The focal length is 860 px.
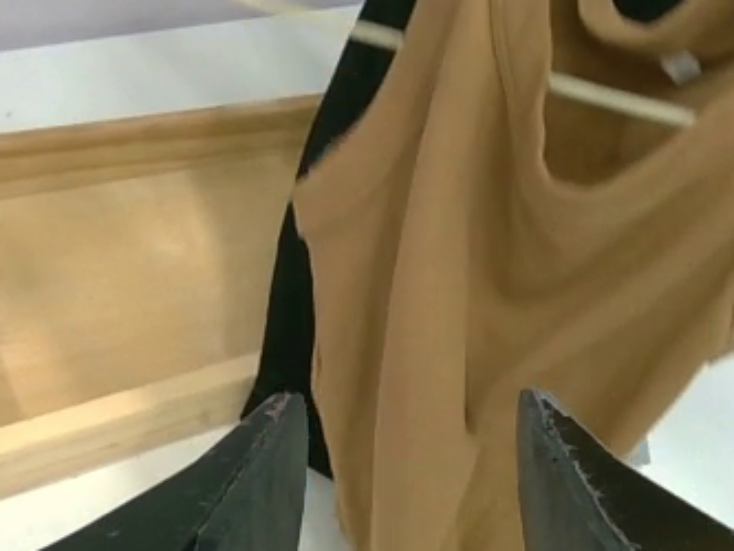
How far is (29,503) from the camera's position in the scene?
19.10 inches

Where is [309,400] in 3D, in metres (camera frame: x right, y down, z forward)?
(-0.035, 0.077, 0.532)

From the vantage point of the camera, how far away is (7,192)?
2.014ft

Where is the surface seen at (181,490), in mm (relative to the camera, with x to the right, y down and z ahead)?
(-21, 25, 99)

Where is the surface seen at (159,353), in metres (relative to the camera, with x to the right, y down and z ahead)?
(-0.135, 0.051, 0.566)

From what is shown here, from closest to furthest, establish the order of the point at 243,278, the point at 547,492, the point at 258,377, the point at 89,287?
the point at 547,492
the point at 258,377
the point at 89,287
the point at 243,278

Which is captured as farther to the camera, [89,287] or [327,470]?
[89,287]

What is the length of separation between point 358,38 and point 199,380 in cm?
23.4

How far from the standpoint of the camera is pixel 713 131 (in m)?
0.299

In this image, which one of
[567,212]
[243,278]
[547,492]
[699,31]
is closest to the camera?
[547,492]

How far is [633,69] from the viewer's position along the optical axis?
1.071 feet

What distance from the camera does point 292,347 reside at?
1.749ft

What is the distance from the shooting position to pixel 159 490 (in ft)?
0.329

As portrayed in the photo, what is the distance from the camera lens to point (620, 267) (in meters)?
0.338

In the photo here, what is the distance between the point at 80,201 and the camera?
0.633m

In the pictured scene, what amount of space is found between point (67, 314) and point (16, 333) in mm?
34

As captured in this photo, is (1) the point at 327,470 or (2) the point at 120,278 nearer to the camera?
(1) the point at 327,470

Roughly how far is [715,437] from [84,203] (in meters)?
0.505

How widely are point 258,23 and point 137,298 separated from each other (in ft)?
1.216

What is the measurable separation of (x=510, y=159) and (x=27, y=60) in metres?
0.534

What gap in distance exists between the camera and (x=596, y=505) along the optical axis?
0.091m

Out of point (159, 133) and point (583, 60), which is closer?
point (583, 60)

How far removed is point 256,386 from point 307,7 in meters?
0.506
